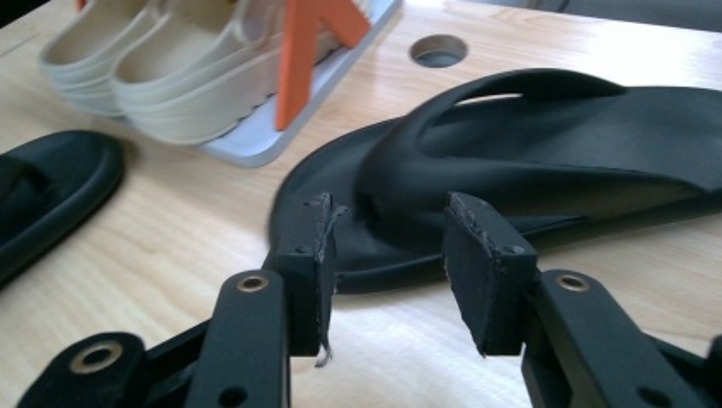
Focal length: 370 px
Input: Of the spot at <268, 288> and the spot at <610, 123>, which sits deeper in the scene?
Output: the spot at <610, 123>
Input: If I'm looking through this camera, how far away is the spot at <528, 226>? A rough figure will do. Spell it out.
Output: seven inches
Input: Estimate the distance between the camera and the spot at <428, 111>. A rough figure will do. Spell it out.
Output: seven inches
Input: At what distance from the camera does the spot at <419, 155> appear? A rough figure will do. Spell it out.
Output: seven inches
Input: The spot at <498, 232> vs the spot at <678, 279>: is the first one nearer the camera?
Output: yes
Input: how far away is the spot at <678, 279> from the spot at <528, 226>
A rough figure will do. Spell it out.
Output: three inches
